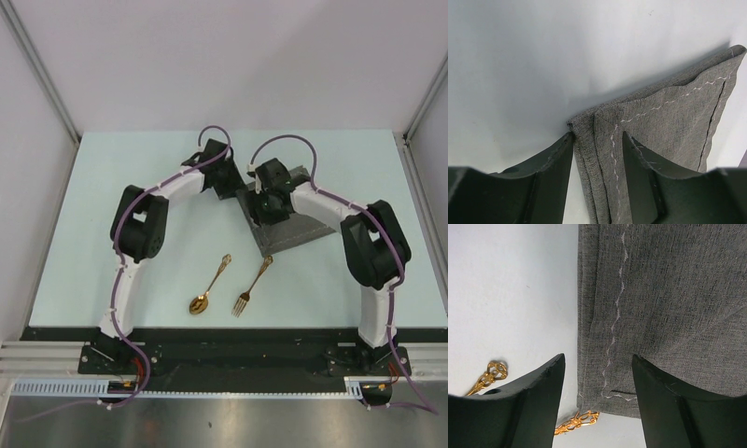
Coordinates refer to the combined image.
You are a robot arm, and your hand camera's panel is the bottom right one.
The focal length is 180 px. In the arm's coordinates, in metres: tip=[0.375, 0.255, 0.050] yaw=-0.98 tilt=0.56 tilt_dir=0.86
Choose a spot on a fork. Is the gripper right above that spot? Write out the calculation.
Fork: pixel (575, 422)
Going straight down, the gripper lands at: (600, 344)
Error right in the image ≈ -0.033 m
Error up in the image ≈ -0.113 m
Image right, in the arm's axes = (cos(yaw), sin(yaw)) = (cos(-0.98), sin(-0.98)) = (0.557, -0.830)
Image up, in the arm's axes = (-sin(yaw), cos(yaw)) = (0.830, 0.557)
Move = error right × image right + error up × image up = -0.033 × (0.557, -0.830) + (-0.113) × (0.830, 0.557) = (-0.112, -0.036) m
Goal = tip + move = (0.375, 0.255) + (-0.112, -0.036) = (0.263, 0.219) m
Length of the move = √((-0.112)² + (-0.036)²) = 0.118 m
Lined up (within 0.02 m)? 0.118 ≥ 0.02, so no
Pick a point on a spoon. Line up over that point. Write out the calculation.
Spoon: pixel (489, 376)
Going straight down, the gripper lands at: (600, 344)
Error right in the image ≈ -0.137 m
Error up in the image ≈ -0.056 m
Image right, in the arm's axes = (cos(yaw), sin(yaw)) = (cos(-0.98), sin(-0.98)) = (0.557, -0.830)
Image up, in the arm's axes = (-sin(yaw), cos(yaw)) = (0.830, 0.557)
Move = error right × image right + error up × image up = -0.137 × (0.557, -0.830) + (-0.056) × (0.830, 0.557) = (-0.123, 0.083) m
Goal = tip + move = (0.375, 0.255) + (-0.123, 0.083) = (0.252, 0.338) m
Length of the move = √((-0.123)² + 0.083²) = 0.148 m
Lined up already (within 0.02 m)? 0.148 ≥ 0.02, so no
